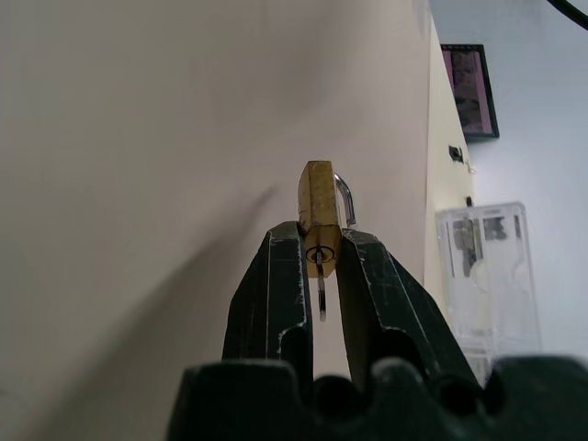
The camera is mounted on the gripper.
hey which is further back, the point at x=60, y=247 or the brass padlock at x=319, y=195
=> brass padlock at x=319, y=195
At what distance from the camera does the point at x=70, y=259 appear, in cm?
=> 7.6
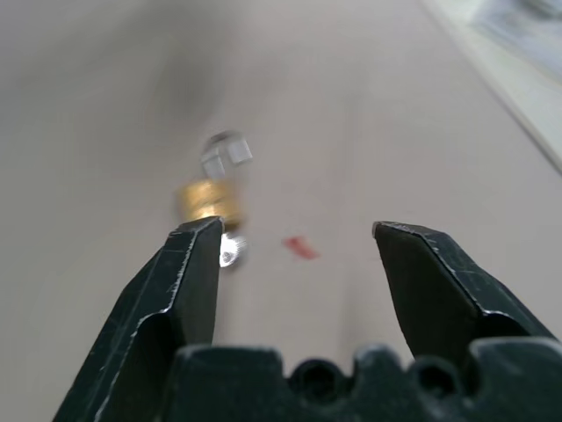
hey which is further back, the padlock at x=208, y=200 or the point at x=465, y=51
=> point at x=465, y=51
At what distance from the camera does the point at x=457, y=250 appear, in cm?
=> 7.3
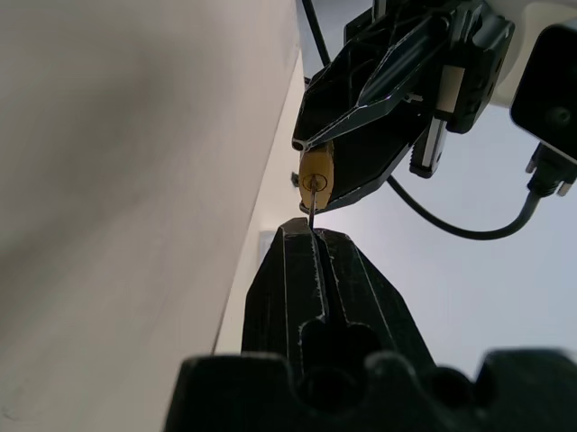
hey which is further back, the padlock at x=314, y=179 or the point at x=123, y=324
=> point at x=123, y=324
At what distance from the camera does the point at x=348, y=242 appear, in cm?
=> 8.3
